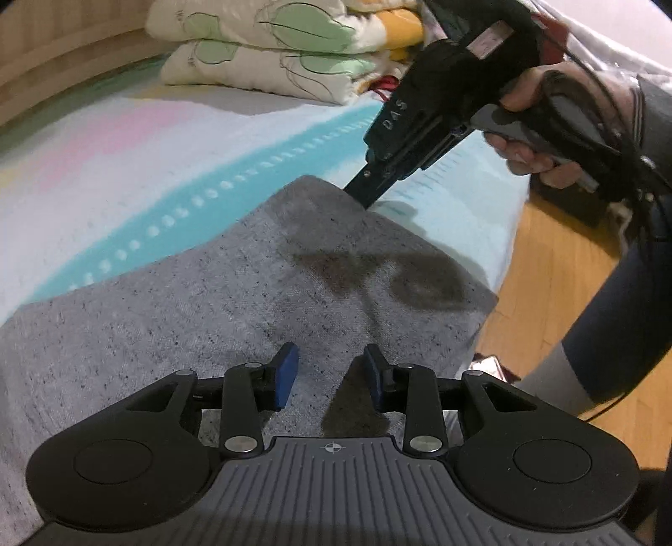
Q1. The bed sheet at x=126, y=168 and the surface at x=361, y=108: distance, in centimeters?
A1. Best guess: 36.4 centimetres.

Q2. What is the depth value of the bed sheet at x=126, y=168, in centimeters?
A2. 29.3 centimetres, roughly.

Q3. what depth is the surface at x=361, y=108 at
I need it in centimeters.
A3. Maybe 45.4 centimetres.

Q4. Need depth of the surface at x=455, y=227 from the camera. I need it in centimeters.
A4. Around 24.3 centimetres.

Q5. If I'm looking through this camera, how far away is the surface at x=153, y=150, in centimeters?
A5. It's about 32.7 centimetres away.

Q6. Find the real distance, not the image one, between the surface at x=560, y=222 and the surface at x=312, y=283. I need it in centimeters.
A6. 117.7 centimetres

